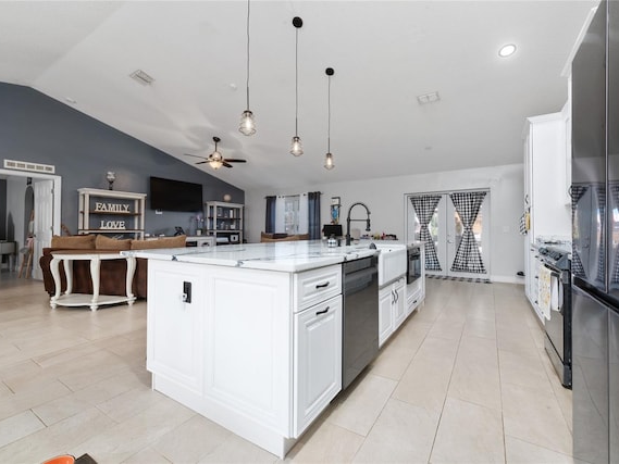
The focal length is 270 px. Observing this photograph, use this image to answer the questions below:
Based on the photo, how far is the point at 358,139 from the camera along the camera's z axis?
17.0 feet

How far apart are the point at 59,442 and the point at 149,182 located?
6.80 metres

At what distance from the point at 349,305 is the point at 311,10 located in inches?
115

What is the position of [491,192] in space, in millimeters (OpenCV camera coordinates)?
(3808, -812, 5538)

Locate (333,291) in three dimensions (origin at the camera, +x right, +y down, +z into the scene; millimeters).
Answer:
(138, 335, 1518)

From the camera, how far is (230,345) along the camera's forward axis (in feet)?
4.68

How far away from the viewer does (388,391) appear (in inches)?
69.8

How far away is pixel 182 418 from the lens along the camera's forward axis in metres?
1.56

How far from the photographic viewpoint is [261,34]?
10.5 ft

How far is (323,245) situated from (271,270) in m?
1.57

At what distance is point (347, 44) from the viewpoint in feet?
10.2

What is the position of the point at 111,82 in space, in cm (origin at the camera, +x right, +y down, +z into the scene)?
(-329, -250, 472)

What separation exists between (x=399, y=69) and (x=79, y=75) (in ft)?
16.9

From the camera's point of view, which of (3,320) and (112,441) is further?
(3,320)

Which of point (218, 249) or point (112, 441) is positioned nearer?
point (112, 441)

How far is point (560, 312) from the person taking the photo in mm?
1842

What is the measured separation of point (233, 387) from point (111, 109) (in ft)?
21.0

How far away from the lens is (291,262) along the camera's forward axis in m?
1.26

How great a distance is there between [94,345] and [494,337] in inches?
149

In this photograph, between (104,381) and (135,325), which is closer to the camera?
(104,381)

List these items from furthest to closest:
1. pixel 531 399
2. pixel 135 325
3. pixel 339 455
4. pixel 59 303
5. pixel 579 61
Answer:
pixel 59 303 > pixel 135 325 > pixel 531 399 > pixel 339 455 > pixel 579 61

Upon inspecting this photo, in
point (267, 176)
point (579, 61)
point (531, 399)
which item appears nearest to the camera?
point (579, 61)

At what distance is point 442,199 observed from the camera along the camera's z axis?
6150mm
